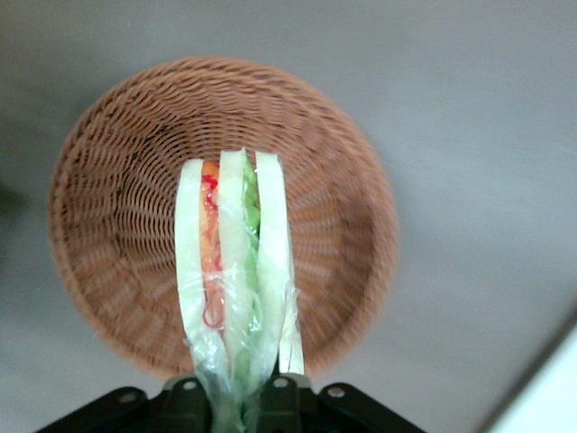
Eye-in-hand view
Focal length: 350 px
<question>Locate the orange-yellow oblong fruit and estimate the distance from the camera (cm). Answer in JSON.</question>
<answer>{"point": null, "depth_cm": null}</answer>
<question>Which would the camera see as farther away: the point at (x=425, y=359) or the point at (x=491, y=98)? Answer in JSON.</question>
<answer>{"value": "point at (x=425, y=359)"}</answer>
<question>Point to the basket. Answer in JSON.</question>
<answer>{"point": [116, 225]}</answer>
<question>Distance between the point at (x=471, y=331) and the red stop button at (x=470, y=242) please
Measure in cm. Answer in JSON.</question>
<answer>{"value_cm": null}</answer>
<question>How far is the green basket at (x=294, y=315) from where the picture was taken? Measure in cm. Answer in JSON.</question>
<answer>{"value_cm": null}</answer>
